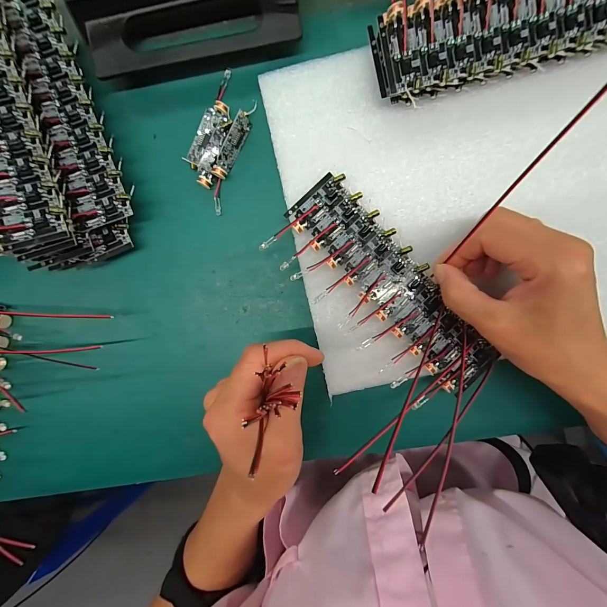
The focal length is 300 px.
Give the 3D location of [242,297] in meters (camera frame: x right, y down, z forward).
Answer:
(-0.044, -0.004, 0.212)

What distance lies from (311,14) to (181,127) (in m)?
0.12

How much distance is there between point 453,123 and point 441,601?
0.906 ft

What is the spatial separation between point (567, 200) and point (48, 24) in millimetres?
350

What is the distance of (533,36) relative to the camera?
17.1 cm

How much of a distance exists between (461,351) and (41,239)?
0.883 feet

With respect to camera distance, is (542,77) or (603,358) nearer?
(603,358)

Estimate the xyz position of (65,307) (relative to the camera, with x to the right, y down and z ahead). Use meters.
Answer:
(-0.172, 0.003, 0.214)

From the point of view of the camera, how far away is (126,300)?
0.21m

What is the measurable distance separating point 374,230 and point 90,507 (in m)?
0.81

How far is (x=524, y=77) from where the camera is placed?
18.7 cm

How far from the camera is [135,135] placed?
20.2cm

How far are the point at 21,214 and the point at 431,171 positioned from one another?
251 mm

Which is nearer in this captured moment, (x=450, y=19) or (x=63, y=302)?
(x=450, y=19)

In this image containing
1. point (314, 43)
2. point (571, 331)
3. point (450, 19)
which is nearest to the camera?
point (571, 331)

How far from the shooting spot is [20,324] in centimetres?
21.7

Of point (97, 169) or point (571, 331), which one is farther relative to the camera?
point (97, 169)

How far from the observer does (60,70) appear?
19.0 cm

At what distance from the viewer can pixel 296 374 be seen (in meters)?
0.15

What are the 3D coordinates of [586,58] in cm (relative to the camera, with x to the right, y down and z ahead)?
(17.3, -15.0, 18.2)

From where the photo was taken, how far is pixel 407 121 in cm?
19.3

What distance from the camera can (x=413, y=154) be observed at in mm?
194

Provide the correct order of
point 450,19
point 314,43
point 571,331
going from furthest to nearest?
point 314,43, point 450,19, point 571,331
